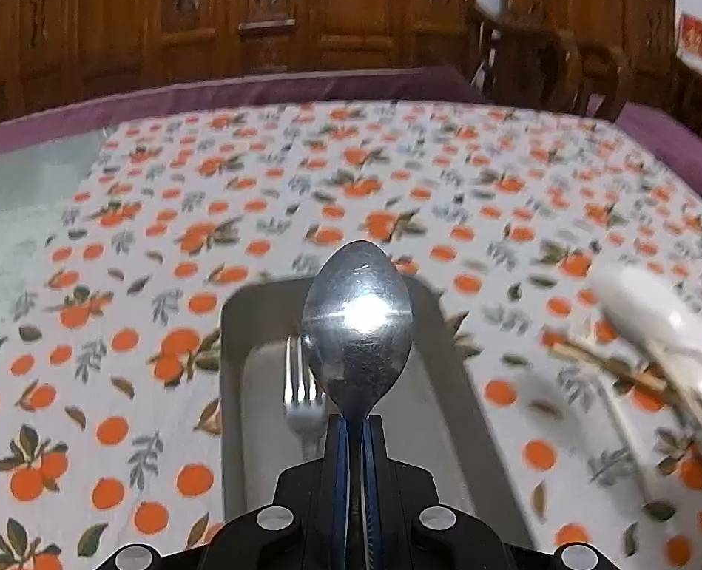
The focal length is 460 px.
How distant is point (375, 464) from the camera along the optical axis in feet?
0.315

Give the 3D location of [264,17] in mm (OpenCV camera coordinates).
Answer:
(-238, -744, 1088)

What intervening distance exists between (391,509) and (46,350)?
31.2 centimetres

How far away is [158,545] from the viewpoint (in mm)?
191

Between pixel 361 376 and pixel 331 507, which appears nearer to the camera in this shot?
pixel 331 507

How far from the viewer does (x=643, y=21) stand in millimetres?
1139

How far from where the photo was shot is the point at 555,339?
1.010 feet

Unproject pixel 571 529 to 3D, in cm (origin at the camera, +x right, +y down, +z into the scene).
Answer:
(12.1, 13.2, 20.1)

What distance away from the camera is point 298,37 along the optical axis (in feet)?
3.691

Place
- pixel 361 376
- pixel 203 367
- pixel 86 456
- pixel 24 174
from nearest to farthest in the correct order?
pixel 361 376, pixel 86 456, pixel 203 367, pixel 24 174

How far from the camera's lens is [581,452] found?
237 mm

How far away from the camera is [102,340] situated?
292 millimetres

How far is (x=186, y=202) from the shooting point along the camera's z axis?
16.97 inches

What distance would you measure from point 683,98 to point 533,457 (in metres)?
1.604

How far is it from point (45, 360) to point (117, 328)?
63 mm

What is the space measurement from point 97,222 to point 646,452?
1.667 feet

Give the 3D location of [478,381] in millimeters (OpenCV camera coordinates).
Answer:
(82, 61, 279)

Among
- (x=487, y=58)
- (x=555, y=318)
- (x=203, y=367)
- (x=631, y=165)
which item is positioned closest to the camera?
(x=203, y=367)

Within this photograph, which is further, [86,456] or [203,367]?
[203,367]

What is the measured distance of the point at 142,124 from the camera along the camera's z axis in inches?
23.74

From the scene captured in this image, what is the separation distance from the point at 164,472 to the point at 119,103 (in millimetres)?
1117

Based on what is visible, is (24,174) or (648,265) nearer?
(648,265)

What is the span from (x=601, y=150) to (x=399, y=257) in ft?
1.483
